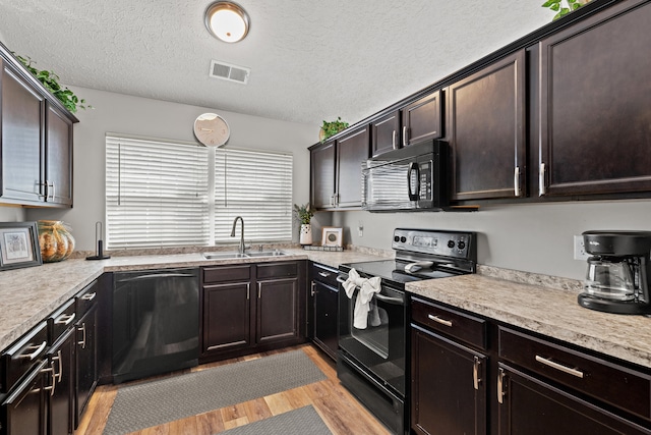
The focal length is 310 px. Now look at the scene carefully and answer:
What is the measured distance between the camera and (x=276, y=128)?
3.76 m

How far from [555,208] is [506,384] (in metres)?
1.02

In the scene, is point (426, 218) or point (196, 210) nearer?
point (426, 218)

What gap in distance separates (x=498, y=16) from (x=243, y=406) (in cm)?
296

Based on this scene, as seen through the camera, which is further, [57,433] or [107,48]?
[107,48]

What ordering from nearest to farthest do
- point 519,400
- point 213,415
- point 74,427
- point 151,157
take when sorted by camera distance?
point 519,400, point 74,427, point 213,415, point 151,157

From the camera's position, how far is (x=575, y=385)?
106 cm

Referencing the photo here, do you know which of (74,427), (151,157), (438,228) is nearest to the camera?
(74,427)

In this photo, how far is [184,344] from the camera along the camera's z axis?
2.62 meters

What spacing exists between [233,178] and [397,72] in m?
2.06

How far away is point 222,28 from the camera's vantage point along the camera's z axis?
6.25 ft

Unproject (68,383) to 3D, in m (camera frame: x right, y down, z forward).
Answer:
(-1.34, 0.87, 1.61)

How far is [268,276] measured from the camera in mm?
2955

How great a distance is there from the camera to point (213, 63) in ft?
7.96

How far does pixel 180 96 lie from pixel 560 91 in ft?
10.1

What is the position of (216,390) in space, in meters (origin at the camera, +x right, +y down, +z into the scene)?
(-0.83, 1.31, 2.34)

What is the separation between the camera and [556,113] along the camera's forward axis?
141 centimetres

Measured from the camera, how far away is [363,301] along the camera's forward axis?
6.81 feet

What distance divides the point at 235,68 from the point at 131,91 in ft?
3.90

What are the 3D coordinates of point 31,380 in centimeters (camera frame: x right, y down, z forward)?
(-111, 62, 117)

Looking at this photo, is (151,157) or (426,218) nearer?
(426,218)

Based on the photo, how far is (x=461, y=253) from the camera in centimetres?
217

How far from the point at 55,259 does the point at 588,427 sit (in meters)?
3.43
